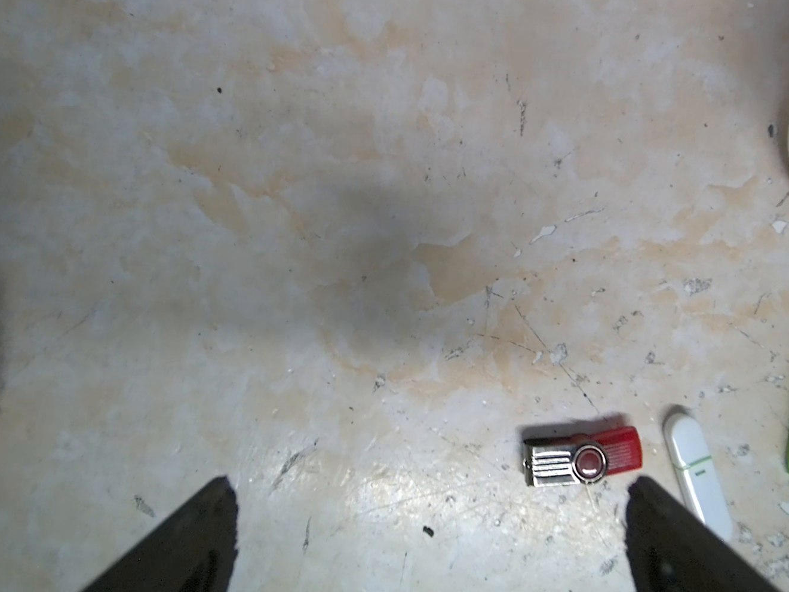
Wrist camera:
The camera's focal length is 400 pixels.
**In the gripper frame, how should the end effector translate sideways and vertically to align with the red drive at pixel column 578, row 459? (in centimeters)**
right: 6.1; down: 6.6

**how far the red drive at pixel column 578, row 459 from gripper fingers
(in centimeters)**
11.0

